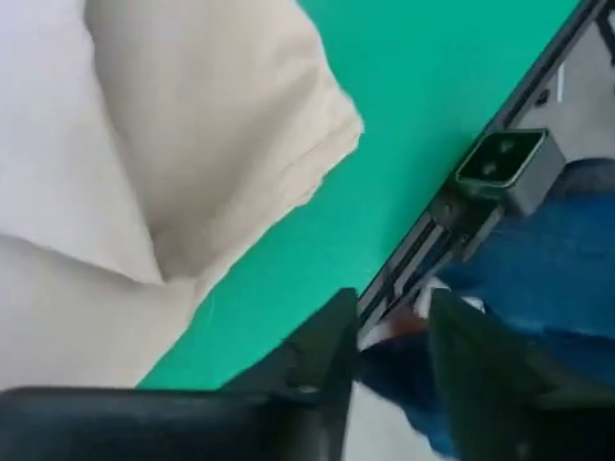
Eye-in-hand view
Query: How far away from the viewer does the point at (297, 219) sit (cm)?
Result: Approximately 22.7 centimeters.
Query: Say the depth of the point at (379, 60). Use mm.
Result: Approximately 233 millimeters.
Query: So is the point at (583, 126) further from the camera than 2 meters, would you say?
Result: No.
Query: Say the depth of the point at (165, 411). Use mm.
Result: Approximately 36 millimeters.
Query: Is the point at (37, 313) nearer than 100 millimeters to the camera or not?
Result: No.
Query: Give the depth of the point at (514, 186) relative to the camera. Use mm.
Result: Approximately 212 millimeters.
